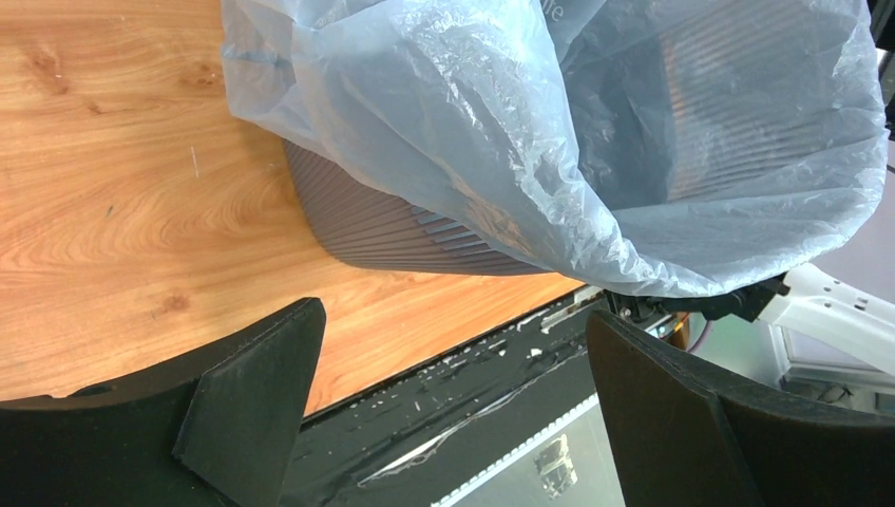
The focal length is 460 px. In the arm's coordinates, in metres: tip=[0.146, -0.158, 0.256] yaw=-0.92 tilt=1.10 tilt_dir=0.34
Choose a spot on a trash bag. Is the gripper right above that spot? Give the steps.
Trash bag: pixel (644, 136)
Going straight down, the gripper lands at: (295, 315)
Gap right in the picture ≈ 0.179 m
Gap up in the picture ≈ 0.123 m
Picture right, in the arm's axes = (cos(yaw), sin(yaw)) = (cos(-0.92), sin(-0.92)) = (0.606, -0.796)
Picture up, in the arm's axes = (-sin(yaw), cos(yaw)) = (0.796, 0.606)
Move = gap right × picture right + gap up × picture up = 0.179 × (0.606, -0.796) + 0.123 × (0.796, 0.606) = (0.206, -0.068) m
Target = tip + move = (0.146, -0.158) + (0.206, -0.068) = (0.352, -0.226) m
Length of the move = √(0.206² + (-0.068)²) = 0.217 m
Lined up (within 0.02 m)? 0.217 ≥ 0.02, so no
